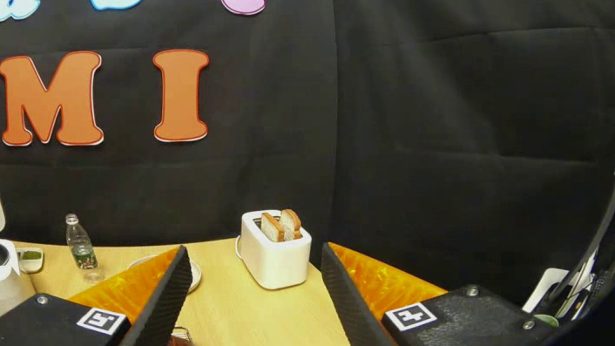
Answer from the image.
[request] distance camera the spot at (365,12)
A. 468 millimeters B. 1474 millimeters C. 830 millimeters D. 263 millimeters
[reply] C
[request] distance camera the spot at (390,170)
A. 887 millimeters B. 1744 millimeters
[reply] A
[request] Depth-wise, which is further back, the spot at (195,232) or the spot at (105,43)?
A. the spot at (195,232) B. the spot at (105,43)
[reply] A
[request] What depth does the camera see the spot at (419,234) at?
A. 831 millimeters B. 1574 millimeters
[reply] A
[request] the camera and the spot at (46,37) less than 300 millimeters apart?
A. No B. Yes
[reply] A
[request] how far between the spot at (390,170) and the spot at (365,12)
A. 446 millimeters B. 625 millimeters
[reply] B
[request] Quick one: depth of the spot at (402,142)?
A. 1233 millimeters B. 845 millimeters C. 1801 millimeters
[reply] B
